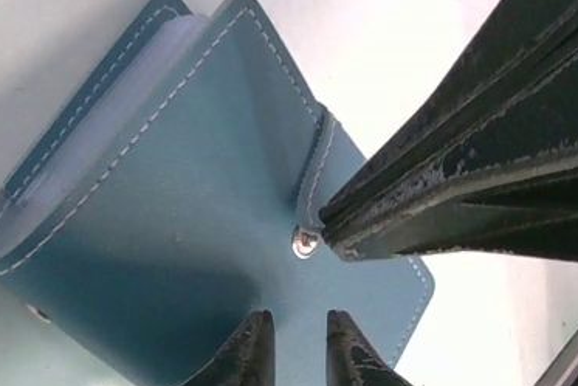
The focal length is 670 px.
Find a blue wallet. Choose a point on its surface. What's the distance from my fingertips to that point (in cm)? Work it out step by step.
Where the fingertips would meet: pixel (297, 327), depth ≈ 14.9 cm
Blue wallet: pixel (147, 233), depth ≈ 12.8 cm
Ahead = object depth - fingertip depth = 12.8 - 14.9 = -2.1 cm
Right of the fingertips ≈ -2.8 cm
Down from the fingertips ≈ -2.0 cm
Total distance = sqrt(ahead^2 + right^2 + down^2) = sqrt((-2.1)^2 + (-2.8)^2 + (-2.0)^2) = 4.0 cm
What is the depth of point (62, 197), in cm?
11.6
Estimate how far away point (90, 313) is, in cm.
12.3
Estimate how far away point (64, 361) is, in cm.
14.1
